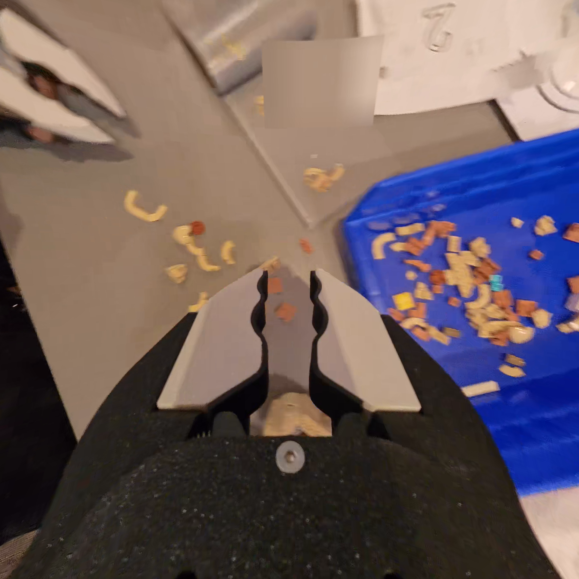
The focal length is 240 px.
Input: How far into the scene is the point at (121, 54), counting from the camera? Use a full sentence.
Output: In camera coordinates, the point at (121, 54) has a depth of 291 millimeters.
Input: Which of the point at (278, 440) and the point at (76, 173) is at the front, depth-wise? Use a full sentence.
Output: Looking at the point at (278, 440) and the point at (76, 173), the camera sits closer to the point at (278, 440).
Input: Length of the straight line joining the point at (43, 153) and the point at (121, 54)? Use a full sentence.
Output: The real-world distance between the point at (43, 153) and the point at (121, 54) is approximately 150 millimeters.
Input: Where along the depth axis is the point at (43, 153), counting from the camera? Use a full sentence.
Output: From the lens, the point at (43, 153) is about 286 millimeters away.
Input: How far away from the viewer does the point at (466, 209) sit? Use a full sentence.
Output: From the viewpoint of this photo, the point at (466, 209) is 252 millimeters away.
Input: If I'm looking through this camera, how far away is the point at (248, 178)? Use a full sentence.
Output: Measured from the camera, the point at (248, 178) is 275 millimeters away.
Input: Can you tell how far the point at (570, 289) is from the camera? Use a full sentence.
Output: Measured from the camera, the point at (570, 289) is 249 millimeters away.
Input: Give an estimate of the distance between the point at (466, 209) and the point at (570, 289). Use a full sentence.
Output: The distance separating the point at (466, 209) and the point at (570, 289) is roughly 133 millimeters.
